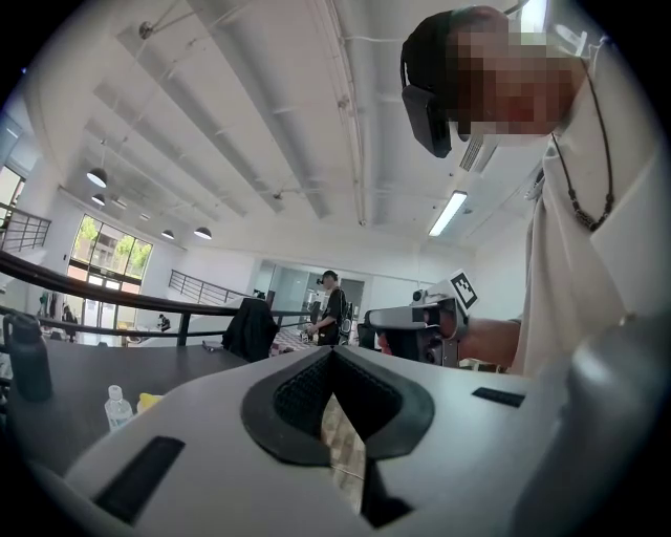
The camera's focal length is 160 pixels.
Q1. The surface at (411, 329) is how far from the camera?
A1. About 192 millimeters

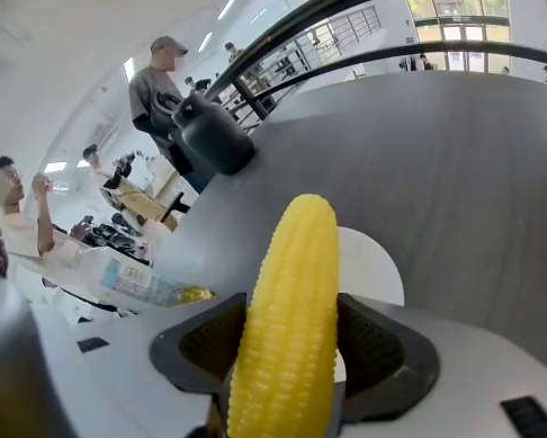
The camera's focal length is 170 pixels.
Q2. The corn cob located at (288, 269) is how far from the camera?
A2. About 84 millimeters

